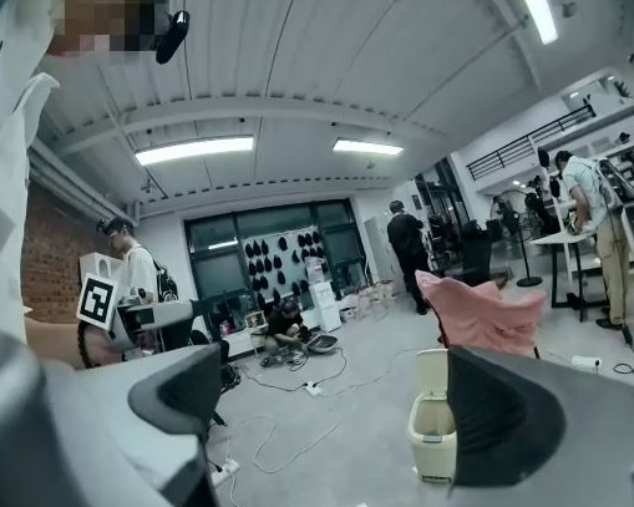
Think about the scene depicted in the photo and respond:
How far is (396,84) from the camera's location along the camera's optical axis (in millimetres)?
1678

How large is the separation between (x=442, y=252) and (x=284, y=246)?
457.2 centimetres

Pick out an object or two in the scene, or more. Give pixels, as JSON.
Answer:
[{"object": "bin", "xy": [430, 440]}]

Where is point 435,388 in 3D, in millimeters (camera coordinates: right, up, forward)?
(536, -622, 660)

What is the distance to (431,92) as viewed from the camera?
5.940ft

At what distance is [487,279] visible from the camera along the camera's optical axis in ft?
4.54

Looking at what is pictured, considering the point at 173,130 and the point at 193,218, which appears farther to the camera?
the point at 193,218

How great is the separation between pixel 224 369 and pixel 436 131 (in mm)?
5097

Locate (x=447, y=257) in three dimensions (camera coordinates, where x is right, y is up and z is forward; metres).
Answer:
(3.929, -0.110, 4.934)

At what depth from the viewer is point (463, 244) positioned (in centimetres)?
174.8

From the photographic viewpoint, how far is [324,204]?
440.2 centimetres

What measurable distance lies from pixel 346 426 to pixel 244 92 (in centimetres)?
301.9

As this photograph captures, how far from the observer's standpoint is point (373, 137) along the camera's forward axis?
276.2cm

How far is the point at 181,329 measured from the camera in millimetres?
234

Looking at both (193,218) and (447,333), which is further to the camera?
(193,218)

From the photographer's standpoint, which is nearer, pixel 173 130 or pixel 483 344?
pixel 483 344

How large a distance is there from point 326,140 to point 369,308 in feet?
10.26

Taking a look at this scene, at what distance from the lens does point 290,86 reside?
1560 millimetres
